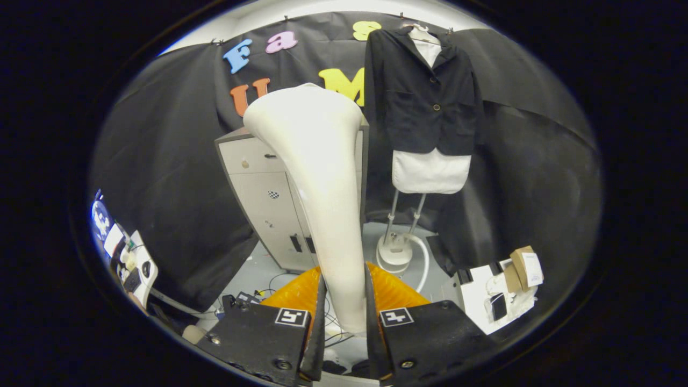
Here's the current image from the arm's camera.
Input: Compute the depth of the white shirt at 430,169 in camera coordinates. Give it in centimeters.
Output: About 55.6 cm
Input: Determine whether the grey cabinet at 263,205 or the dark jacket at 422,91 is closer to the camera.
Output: The dark jacket
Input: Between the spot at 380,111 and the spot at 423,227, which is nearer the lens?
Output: The spot at 380,111
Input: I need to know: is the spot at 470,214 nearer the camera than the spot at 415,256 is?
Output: Yes
